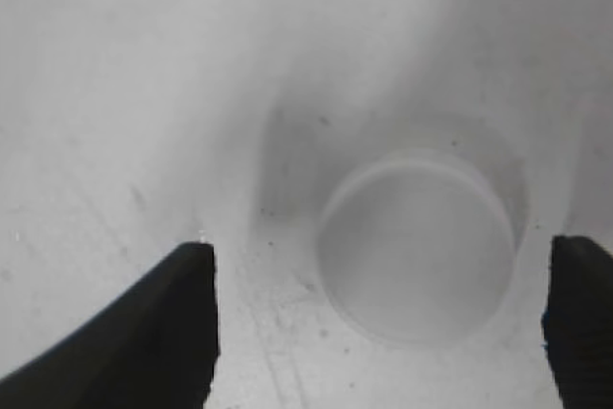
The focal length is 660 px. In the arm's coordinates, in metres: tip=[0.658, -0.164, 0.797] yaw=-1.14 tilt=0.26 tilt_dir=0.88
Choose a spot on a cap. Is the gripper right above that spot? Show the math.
Cap: at (418, 249)
Going straight down, the gripper lands at: (391, 259)
Offset right in the picture ≈ 0.005 m
Offset up in the picture ≈ 0.002 m
Picture right, in the arm's axes = (cos(yaw), sin(yaw)) = (cos(-1.14), sin(-1.14)) = (0.418, -0.909)
Picture up, in the arm's axes = (-sin(yaw), cos(yaw)) = (0.909, 0.418)
Move = offset right * picture right + offset up * picture up = 0.005 * (0.418, -0.909) + 0.002 * (0.909, 0.418) = (0.004, -0.004) m
Target = tip + move = (0.658, -0.164) + (0.004, -0.004) = (0.662, -0.168) m
Length of the move = sqrt(0.004^2 + (-0.004)^2) = 0.006 m
Lined up (within 0.02 m)? 0.006 < 0.02, so yes
